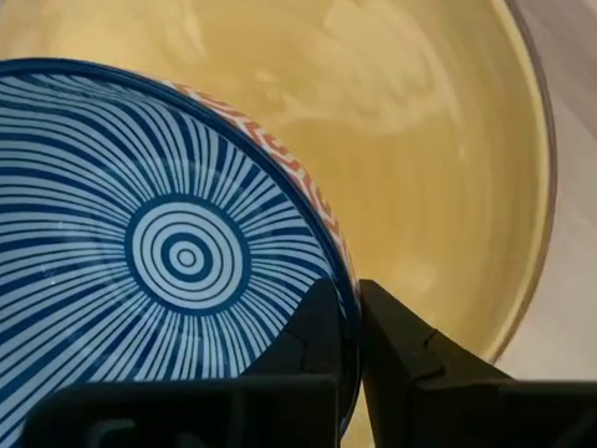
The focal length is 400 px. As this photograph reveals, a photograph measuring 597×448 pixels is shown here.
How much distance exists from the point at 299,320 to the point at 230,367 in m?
0.07

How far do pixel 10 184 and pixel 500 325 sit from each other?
0.578 ft

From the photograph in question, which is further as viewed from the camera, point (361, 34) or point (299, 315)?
point (361, 34)

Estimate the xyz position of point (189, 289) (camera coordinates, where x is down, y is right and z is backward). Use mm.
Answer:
(23, -38, -144)

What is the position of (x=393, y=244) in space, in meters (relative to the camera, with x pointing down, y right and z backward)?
(0.009, 0.042, -0.174)

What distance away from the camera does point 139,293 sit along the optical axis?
147mm

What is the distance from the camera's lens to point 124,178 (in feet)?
0.43

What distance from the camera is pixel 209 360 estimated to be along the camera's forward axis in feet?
0.47

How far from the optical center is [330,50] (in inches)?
6.66

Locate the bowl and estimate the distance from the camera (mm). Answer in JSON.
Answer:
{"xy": [250, 291], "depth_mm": 138}

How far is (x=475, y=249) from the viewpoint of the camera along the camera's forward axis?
0.521 ft

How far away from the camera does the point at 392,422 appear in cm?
7.1

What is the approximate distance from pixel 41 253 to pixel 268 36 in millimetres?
124

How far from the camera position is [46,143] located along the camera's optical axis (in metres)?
0.12

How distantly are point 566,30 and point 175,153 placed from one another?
0.15 m

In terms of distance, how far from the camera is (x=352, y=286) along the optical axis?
97mm

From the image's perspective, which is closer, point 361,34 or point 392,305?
point 392,305

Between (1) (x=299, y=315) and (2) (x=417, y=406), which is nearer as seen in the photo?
(2) (x=417, y=406)
